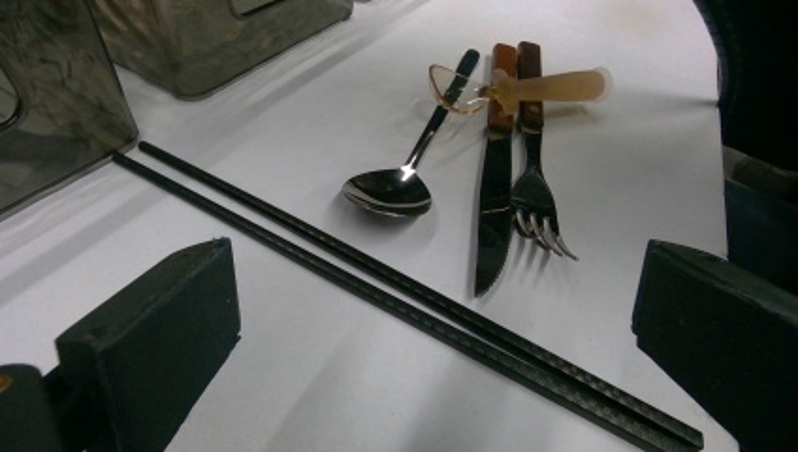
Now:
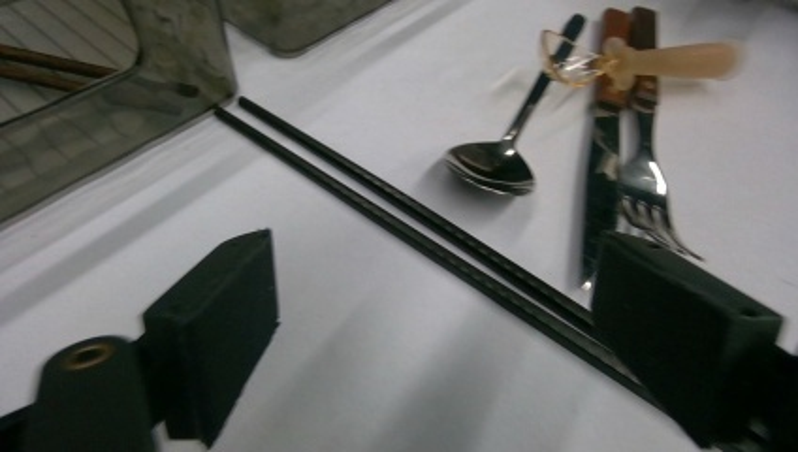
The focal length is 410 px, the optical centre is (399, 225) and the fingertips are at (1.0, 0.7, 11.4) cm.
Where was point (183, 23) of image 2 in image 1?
[72, 70]
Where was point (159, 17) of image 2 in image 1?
[42, 65]
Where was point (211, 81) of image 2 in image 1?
[109, 128]
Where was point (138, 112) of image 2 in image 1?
[25, 162]
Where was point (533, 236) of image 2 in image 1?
[433, 253]
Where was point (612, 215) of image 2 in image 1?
[505, 228]
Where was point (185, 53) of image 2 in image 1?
[77, 101]
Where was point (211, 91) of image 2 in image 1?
[109, 137]
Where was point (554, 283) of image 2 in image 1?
[453, 295]
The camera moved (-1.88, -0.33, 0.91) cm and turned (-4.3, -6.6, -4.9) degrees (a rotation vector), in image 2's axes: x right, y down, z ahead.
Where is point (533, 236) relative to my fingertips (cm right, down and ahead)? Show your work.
Match in image 1: (433, 253)
Lens distortion: small
With the camera's turn undone = (433, 253) rotated by (4.3, 6.6, 4.9) degrees = (480, 227)
Parallax in x = 480 - 533 = -53 px
Pixels from centre = 480 - 399 = 81 px
Depth = (focal length · move right - pixels from centre · move ahead) / parallax = (410 · (-1.88) - 81 · 0.91) / (-53) = (-770.8 - 73.71) / (-53) = -844.51 / (-53) = 15.9 cm
Right of the camera = (x - centre x) · depth / focal length = (533 - 399) · 15.9 / 410 = 5.2 cm
Down from the camera = (y - centre y) · depth / focal length = (236 - 225) · 15.9 / 410 = 0.4 cm
From the fingertips = (right, down, depth) - fingertips = (5.2, 0.4, 15.9) - (1.0, 0.7, 11.4) = (4.2, -0.3, 4.5) cm
Would closing now pinch that exact spot? no
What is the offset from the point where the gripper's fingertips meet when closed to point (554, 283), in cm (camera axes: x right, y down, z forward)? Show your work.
Match in image 1: (453, 295)
Lens distortion: small
With the camera's turn undone = (453, 295) rotated by (4.3, 6.6, 4.9) degrees = (496, 271)
Parallax in x = 496 - 554 = -58 px
Pixels from centre = 496 - 399 = 97 px
Depth = (focal length · move right - pixels from centre · move ahead) / parallax = (410 · (-1.88) - 97 · 0.91) / (-58) = (-770.8 - 88.27) / (-58) = -859.07 / (-58) = 14.8 cm
Right of the camera = (x - centre x) · depth / focal length = (554 - 399) · 14.8 / 410 = 5.6 cm
Down from the camera = (y - centre y) · depth / focal length = (283 - 225) · 14.8 / 410 = 2.1 cm
From the fingertips = (right, down, depth) - fingertips = (5.6, 2.1, 14.8) - (1.0, 0.7, 11.4) = (4.6, 1.4, 3.4) cm
Would closing now pinch that exact spot? no
